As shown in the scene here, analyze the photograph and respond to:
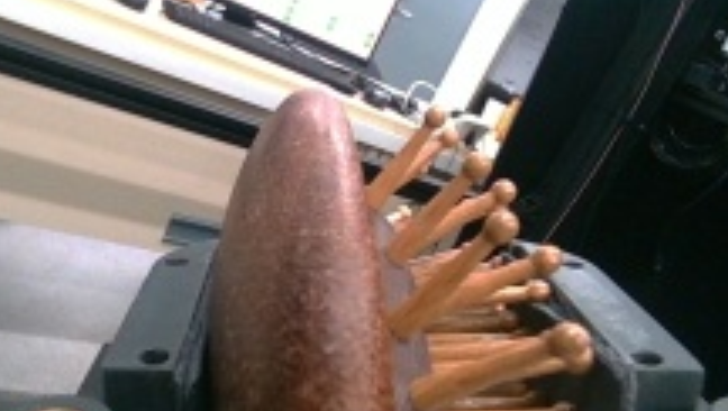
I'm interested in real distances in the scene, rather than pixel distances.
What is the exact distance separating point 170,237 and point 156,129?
239 millimetres

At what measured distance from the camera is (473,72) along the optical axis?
5.334 meters

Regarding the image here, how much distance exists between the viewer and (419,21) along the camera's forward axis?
5.186 m

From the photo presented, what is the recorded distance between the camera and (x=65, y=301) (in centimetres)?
169.5

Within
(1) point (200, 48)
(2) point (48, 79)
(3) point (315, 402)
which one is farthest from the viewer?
(1) point (200, 48)

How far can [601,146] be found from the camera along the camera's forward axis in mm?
1352

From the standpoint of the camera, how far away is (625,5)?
1.292 metres

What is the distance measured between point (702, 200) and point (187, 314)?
1470 mm

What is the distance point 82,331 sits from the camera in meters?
1.613

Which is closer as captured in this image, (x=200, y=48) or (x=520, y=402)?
(x=520, y=402)

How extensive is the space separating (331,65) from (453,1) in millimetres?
3740

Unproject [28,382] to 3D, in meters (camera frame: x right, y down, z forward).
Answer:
(-0.668, 0.351, 1.379)

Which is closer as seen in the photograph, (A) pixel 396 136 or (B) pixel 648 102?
(B) pixel 648 102

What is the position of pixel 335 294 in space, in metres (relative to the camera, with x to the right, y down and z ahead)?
(-0.003, 0.009, 0.075)

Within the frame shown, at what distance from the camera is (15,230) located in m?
1.879

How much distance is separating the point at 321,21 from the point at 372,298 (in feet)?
5.595

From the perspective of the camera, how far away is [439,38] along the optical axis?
5.331 metres

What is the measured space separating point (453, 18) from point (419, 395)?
540.0cm

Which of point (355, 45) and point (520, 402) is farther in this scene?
point (355, 45)

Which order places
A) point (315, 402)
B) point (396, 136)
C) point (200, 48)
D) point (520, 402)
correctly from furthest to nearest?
point (396, 136) > point (200, 48) > point (520, 402) > point (315, 402)

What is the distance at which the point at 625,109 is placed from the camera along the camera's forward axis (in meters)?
1.330

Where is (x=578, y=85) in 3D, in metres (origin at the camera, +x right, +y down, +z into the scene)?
(0.372, -0.208, 1.345)
